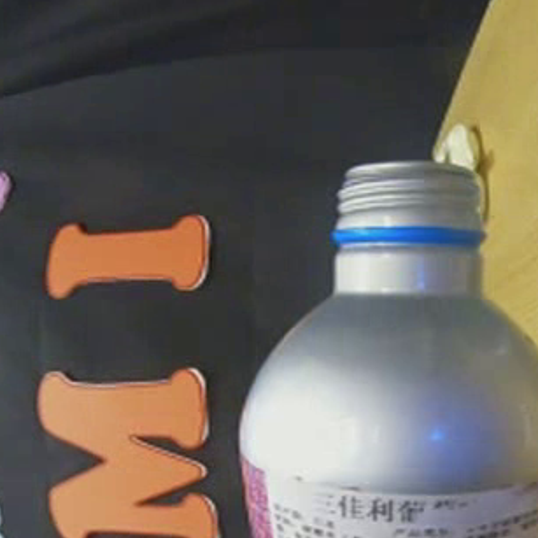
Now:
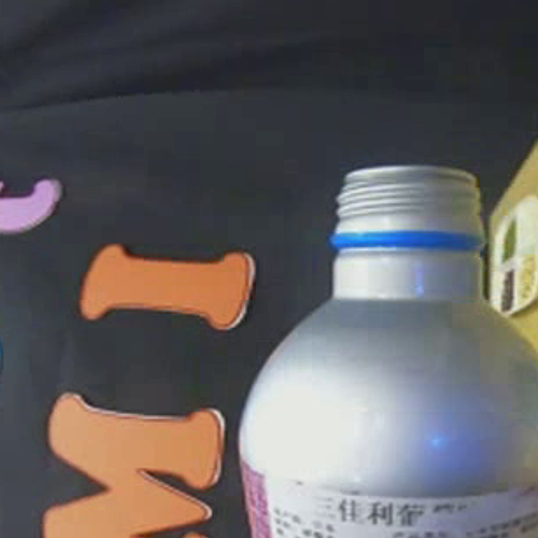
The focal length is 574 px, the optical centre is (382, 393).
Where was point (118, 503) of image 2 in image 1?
[116, 473]
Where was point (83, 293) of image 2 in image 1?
[48, 275]
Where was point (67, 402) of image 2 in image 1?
[51, 380]
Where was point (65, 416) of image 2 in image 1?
[52, 394]
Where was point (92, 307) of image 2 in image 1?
[58, 287]
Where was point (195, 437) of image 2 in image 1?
[178, 397]
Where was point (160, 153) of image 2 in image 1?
[100, 131]
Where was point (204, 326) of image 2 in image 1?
[169, 289]
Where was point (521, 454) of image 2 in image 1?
moved
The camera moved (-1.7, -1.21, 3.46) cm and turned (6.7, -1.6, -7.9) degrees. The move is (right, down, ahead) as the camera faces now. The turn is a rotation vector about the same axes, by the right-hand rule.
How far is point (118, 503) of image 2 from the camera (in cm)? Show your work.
Match in image 1: (116, 473)
Lens distortion: too large to triangulate
Estimated depth: about 87.2 cm
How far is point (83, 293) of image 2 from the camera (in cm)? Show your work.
Match in image 1: (48, 275)
Lens distortion: too large to triangulate
Estimated depth: about 89.6 cm
